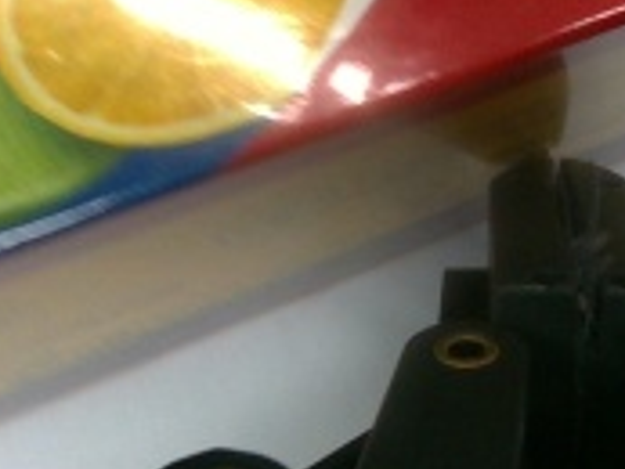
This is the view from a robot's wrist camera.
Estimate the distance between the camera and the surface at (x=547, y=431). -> 7.7 cm
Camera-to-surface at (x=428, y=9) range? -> 9.4 cm
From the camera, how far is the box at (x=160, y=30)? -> 9.6 cm
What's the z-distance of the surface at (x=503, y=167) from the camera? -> 10.7 cm
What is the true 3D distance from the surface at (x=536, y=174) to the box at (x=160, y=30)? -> 4.9 cm
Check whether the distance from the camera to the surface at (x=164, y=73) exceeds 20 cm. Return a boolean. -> false
